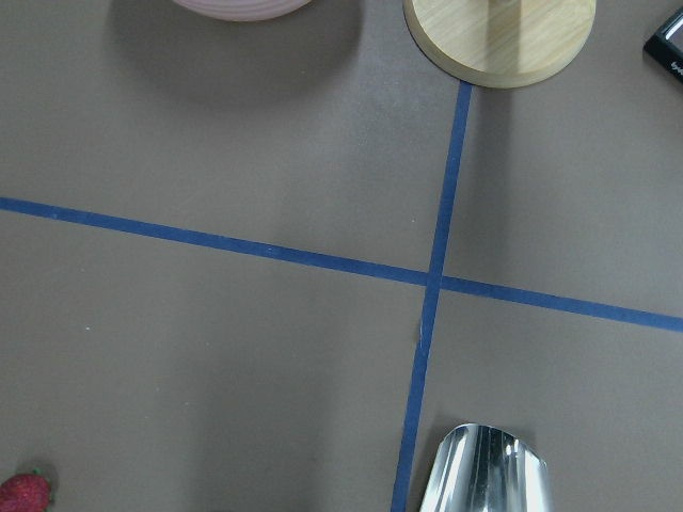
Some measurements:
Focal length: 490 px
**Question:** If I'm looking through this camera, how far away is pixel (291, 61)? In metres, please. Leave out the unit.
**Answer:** 0.387

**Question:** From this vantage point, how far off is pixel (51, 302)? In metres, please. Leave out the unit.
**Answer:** 0.360

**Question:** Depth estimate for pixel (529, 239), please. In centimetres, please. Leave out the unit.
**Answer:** 36.3

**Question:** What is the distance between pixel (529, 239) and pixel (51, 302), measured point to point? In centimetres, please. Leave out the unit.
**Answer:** 35.3

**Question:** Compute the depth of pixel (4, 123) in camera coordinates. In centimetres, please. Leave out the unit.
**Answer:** 38.2

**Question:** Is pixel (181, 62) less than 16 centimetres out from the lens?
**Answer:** no

